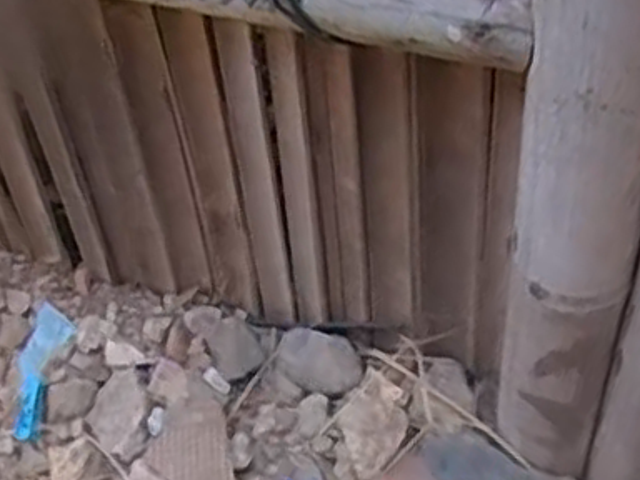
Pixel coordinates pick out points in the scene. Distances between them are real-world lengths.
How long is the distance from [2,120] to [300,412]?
0.339 metres

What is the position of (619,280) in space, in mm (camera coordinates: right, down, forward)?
(187, 26, 651)

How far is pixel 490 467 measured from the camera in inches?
31.32

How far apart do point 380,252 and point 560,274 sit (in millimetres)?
188

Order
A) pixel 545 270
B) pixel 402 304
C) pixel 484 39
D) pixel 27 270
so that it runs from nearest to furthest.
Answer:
1. pixel 484 39
2. pixel 545 270
3. pixel 402 304
4. pixel 27 270

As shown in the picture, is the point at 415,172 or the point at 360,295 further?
the point at 360,295

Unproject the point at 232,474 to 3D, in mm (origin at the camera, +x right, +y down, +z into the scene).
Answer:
(-68, 183, 798)

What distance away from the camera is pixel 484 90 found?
0.657 metres

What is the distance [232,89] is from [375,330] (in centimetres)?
25.6

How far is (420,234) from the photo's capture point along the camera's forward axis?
76.5 cm

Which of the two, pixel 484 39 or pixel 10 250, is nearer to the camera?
pixel 484 39

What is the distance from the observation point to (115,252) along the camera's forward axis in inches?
35.66

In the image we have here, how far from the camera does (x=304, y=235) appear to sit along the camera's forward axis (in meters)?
0.804

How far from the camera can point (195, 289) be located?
89.4 cm

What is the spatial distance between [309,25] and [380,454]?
1.162 ft

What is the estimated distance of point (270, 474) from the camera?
2.677ft

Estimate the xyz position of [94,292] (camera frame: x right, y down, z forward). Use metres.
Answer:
(-0.203, 0.047, 0.913)

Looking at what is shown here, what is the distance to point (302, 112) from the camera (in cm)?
70.8

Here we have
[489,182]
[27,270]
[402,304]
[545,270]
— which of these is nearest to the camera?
[545,270]

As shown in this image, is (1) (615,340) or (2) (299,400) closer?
(1) (615,340)

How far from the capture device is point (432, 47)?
1.895 ft

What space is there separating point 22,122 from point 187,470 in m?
0.307

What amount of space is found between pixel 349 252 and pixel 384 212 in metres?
0.053
